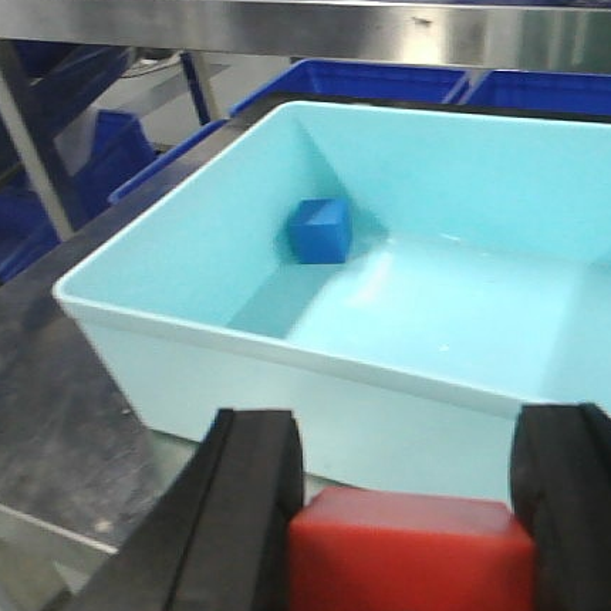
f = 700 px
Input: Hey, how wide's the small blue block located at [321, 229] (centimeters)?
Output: about 4.7 centimeters
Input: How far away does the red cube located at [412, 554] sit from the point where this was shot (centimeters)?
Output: about 9.5 centimeters
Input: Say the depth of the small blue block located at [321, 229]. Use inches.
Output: about 19.4 inches
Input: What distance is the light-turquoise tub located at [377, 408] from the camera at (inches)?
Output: about 12.0 inches
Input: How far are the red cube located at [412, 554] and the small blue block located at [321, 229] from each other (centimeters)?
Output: about 40.7 centimeters
